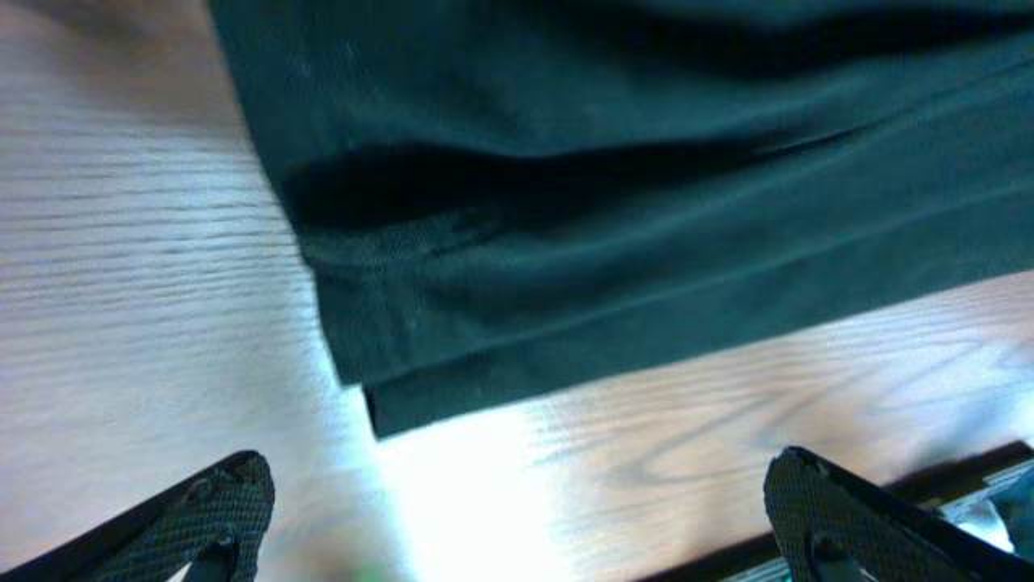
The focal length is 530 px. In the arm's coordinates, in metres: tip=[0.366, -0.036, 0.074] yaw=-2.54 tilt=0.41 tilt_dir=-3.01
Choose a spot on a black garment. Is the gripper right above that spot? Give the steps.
Black garment: pixel (605, 186)
Where the gripper would land: (425, 262)
Offset right in the picture ≈ 0.055 m
Offset up in the picture ≈ 0.015 m
Picture right, in the arm's axes = (cos(yaw), sin(yaw)) = (cos(-2.54), sin(-2.54)) = (-0.824, -0.566)
Picture up, in the arm's axes = (-sin(yaw), cos(yaw)) = (0.566, -0.824)
Move = offset right * picture right + offset up * picture up = 0.055 * (-0.824, -0.566) + 0.015 * (0.566, -0.824) = (-0.037, -0.043) m
Target = tip + move = (0.366, -0.036) + (-0.037, -0.043) = (0.329, -0.079) m
Length of the move = sqrt((-0.037)^2 + (-0.043)^2) = 0.057 m
Lined up (within 0.02 m)? 0.057 >= 0.02, so no
